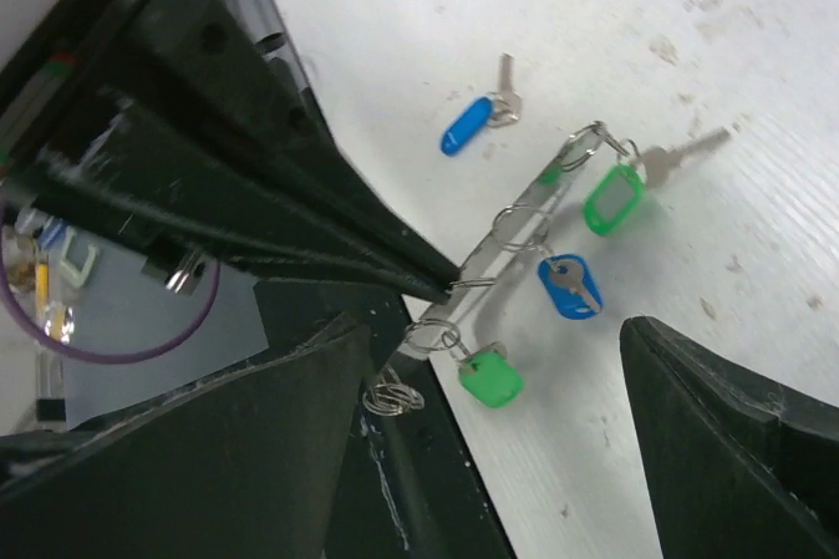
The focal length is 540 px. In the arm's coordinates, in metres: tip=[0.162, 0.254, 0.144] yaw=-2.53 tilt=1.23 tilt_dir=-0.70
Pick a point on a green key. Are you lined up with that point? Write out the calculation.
Green key: pixel (614, 198)
Spot straight below the gripper: (663, 363)
Offset right in the image ≈ -0.012 m
Offset up in the image ≈ 0.082 m
Image right, in the arm's axes = (cos(yaw), sin(yaw)) = (cos(-2.53), sin(-2.53)) = (-0.819, -0.574)
Image up, in the arm's axes = (-sin(yaw), cos(yaw)) = (0.574, -0.819)
Move = offset right × image right + offset up × image up = -0.012 × (-0.819, -0.574) + 0.082 × (0.574, -0.819) = (0.057, -0.060) m
Target = tip + move = (0.162, 0.254) + (0.057, -0.060) = (0.219, 0.194) m
Distance to move = √(0.057² + (-0.060)²) = 0.083 m
Lined up (within 0.02 m)? 0.083 ≥ 0.02, so no
